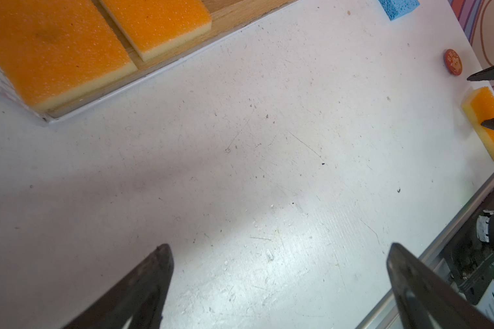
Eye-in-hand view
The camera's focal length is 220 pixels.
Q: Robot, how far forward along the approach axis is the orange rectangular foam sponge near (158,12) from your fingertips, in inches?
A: Only counting the approach direction, the orange rectangular foam sponge near (158,12) is forward of the fingertip plane by 6 in.
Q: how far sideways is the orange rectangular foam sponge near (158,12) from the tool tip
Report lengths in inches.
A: Measured sideways from the fingers, the position of the orange rectangular foam sponge near (158,12) is 4 in left.
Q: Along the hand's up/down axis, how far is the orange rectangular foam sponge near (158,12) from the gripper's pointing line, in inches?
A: On the wrist cam picture, the orange rectangular foam sponge near (158,12) is away from where the fingers aim, vertically, by 4 in up.
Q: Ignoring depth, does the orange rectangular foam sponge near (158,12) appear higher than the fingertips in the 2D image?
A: Yes.
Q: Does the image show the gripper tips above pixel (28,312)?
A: Yes.
